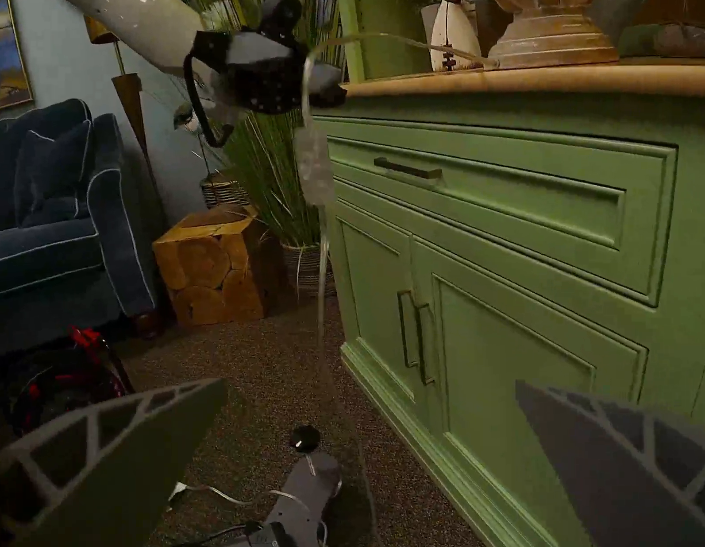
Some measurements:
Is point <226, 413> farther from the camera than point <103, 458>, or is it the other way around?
point <226, 413>

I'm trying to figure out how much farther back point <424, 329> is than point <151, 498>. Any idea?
~68.5 cm

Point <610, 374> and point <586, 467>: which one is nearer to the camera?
point <586, 467>

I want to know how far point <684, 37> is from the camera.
~42.1 cm

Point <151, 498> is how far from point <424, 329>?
~70.6 cm

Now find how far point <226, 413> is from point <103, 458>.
~120.3 cm

